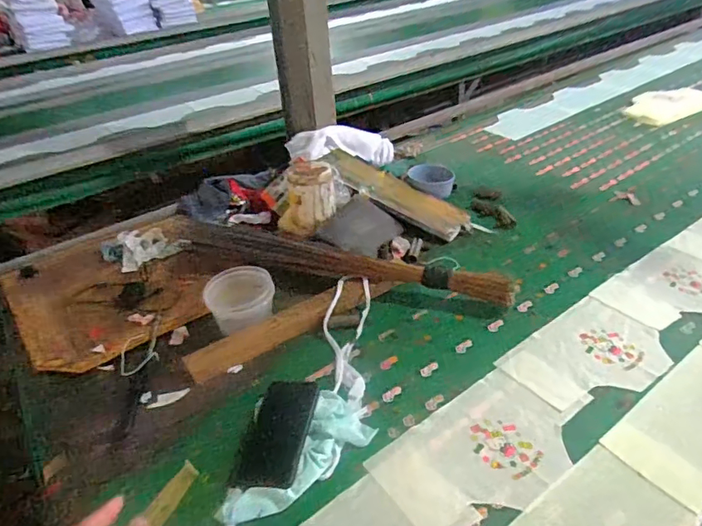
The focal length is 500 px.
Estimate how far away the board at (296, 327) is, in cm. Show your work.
Endpoints: (190, 375), (389, 282)
Real span ≈ 37.5 cm
Span in pixels = √((389 - 190)² + (375 - 282)²) = 220 px
Depth = focal length · real span / span in pixels = 500 · 37.5 / 220 = 85.2 cm
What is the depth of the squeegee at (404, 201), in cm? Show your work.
Endpoints: (322, 157), (461, 230)
Real span ≈ 36.1 cm
Span in pixels = √((461 - 322)² + (230 - 157)²) = 157 px
Depth = focal length · real span / span in pixels = 500 · 36.1 / 157 = 115.0 cm
